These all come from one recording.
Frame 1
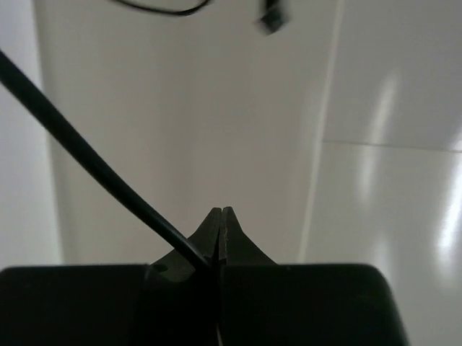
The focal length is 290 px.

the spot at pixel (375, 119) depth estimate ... 56 cm.
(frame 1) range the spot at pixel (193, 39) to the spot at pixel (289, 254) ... 49 cm.
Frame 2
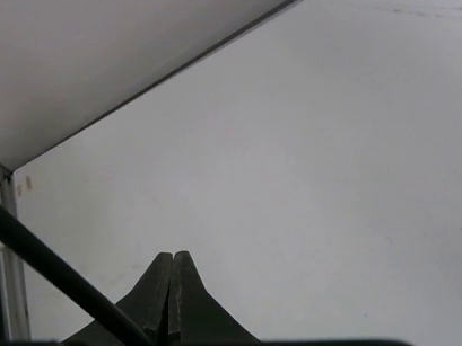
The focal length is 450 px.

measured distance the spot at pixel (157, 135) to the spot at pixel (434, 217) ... 37 cm.
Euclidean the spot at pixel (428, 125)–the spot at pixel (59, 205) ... 49 cm.
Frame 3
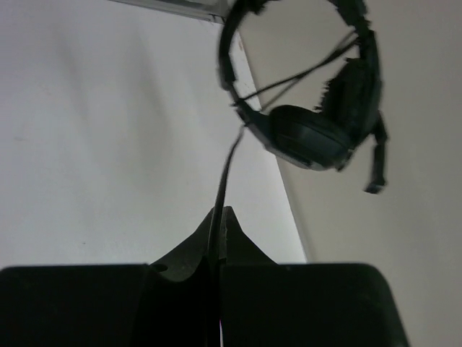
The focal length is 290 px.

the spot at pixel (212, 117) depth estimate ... 66 cm.
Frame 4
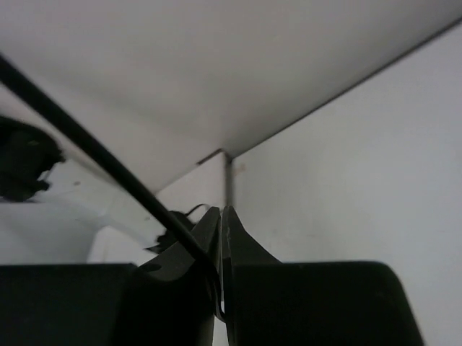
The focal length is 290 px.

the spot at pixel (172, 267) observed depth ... 7 cm.
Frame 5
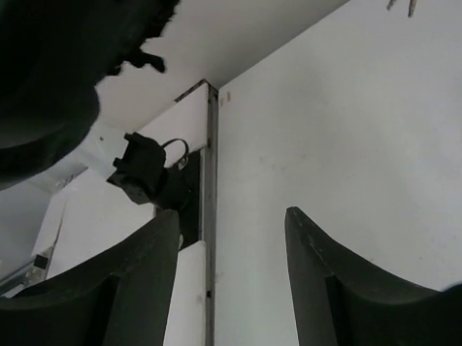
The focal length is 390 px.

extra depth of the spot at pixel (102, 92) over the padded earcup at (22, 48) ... 79 cm.
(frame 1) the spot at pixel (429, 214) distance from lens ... 63 cm.
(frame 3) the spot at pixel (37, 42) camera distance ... 48 cm.
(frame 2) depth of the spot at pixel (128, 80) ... 78 cm.
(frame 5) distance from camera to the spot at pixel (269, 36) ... 78 cm.
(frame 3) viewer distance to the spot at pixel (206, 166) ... 61 cm.
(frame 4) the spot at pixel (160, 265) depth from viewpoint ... 7 cm.
